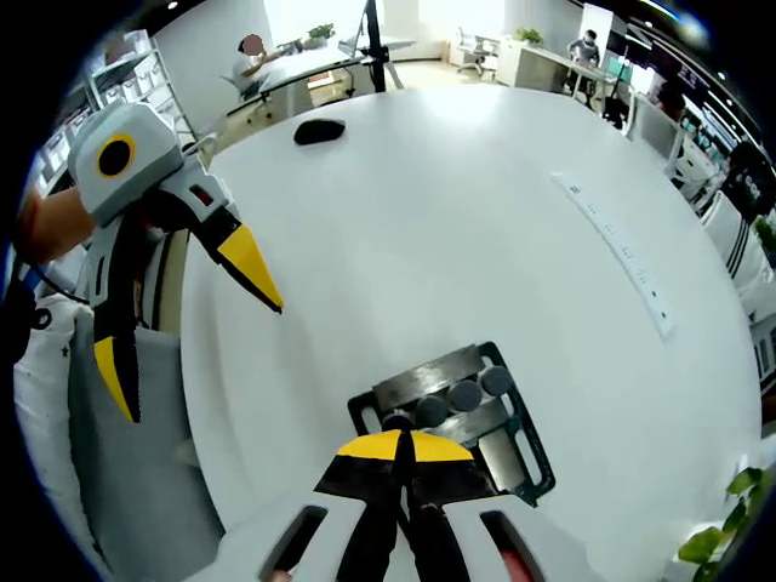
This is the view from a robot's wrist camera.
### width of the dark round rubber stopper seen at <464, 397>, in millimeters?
I'd say 19 mm.

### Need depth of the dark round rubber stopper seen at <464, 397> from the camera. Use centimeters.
Close to 14.2 cm.

